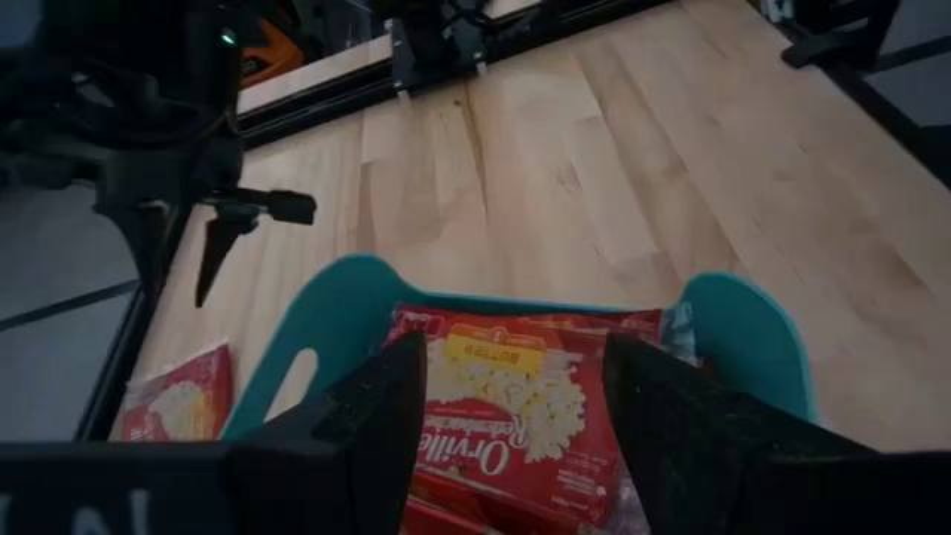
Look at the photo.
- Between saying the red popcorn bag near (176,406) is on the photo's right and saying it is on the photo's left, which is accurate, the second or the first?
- The second
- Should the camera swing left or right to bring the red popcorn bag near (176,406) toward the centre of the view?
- Left
